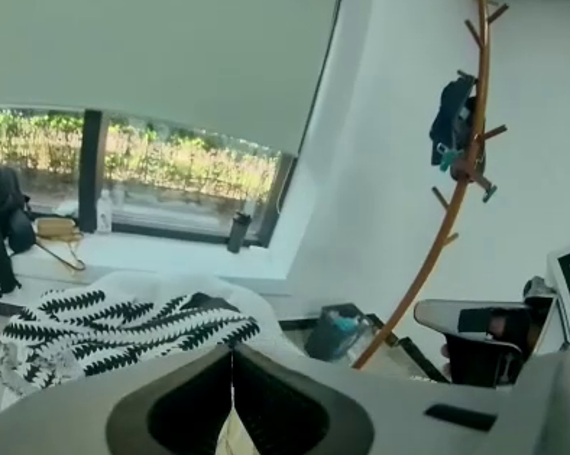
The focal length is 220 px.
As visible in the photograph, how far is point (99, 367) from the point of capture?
32.5 cm

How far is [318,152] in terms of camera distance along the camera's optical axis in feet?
3.076

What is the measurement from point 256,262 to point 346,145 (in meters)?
0.660

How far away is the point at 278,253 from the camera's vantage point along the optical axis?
42.38 inches

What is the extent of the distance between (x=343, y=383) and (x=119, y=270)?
758 millimetres

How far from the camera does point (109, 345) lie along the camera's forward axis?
1.281ft

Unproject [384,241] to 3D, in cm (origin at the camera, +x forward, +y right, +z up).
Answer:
(125.5, 56.4, -7.8)

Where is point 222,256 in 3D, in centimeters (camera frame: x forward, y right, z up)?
(99.4, -29.2, -13.8)

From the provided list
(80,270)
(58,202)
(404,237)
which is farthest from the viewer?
(404,237)

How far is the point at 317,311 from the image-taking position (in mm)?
1262

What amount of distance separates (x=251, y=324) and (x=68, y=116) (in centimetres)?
108.3

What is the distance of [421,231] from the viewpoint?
1.376 m

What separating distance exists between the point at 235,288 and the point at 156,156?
67.1 cm

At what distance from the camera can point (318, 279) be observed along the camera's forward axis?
113.1 cm

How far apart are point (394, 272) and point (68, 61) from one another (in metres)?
1.998

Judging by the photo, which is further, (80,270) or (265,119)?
(265,119)

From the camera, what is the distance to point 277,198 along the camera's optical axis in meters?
1.115

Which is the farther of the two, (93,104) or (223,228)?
(223,228)

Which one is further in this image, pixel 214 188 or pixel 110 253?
pixel 214 188

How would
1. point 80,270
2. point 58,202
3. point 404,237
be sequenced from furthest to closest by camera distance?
1. point 404,237
2. point 58,202
3. point 80,270

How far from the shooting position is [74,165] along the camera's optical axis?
2.131ft

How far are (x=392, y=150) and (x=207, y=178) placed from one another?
0.898 meters

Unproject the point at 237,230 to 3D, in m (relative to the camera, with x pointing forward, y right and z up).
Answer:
(1.024, -0.220, -0.013)
